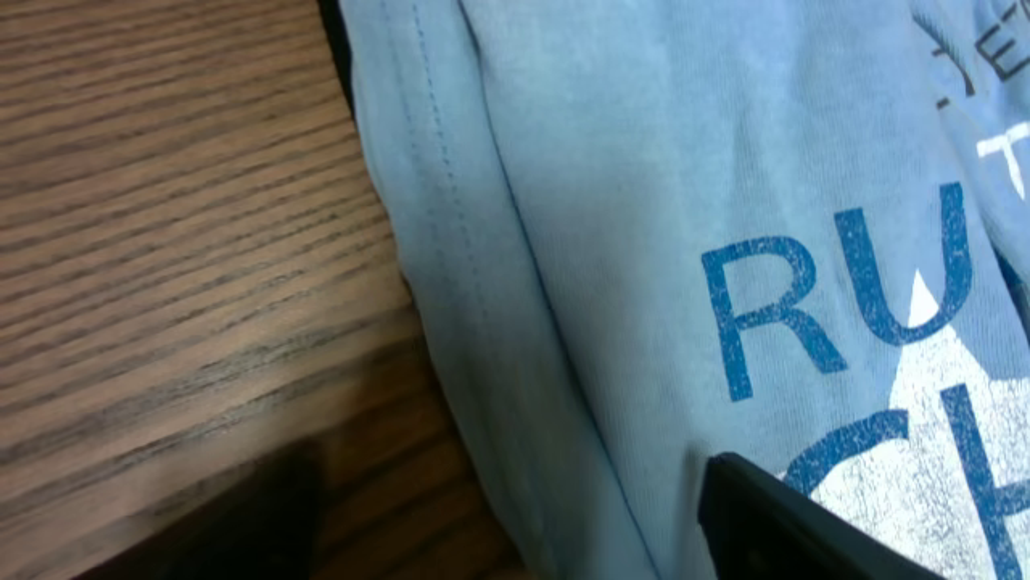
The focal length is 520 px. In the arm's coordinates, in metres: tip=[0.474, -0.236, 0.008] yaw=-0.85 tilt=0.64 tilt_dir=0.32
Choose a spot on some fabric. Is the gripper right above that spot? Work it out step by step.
Fabric: pixel (702, 186)
Spot straight below the gripper: (498, 471)
Offset right in the image ≈ 0.041 m
Offset up in the image ≈ 0.059 m
Image right, in the arm's axes = (cos(yaw), sin(yaw)) = (cos(-0.85), sin(-0.85)) = (0.660, -0.751)
Image up, in the arm's axes = (-sin(yaw), cos(yaw)) = (0.751, 0.660)
Move = offset right × image right + offset up × image up = 0.041 × (0.660, -0.751) + 0.059 × (0.751, 0.660) = (0.071, 0.008) m
Target = tip + move = (0.474, -0.236) + (0.071, 0.008) = (0.545, -0.228) m
Length of the move = √(0.071² + 0.008²) = 0.071 m
Lined up (within 0.02 m)? 0.071 ≥ 0.02, so no
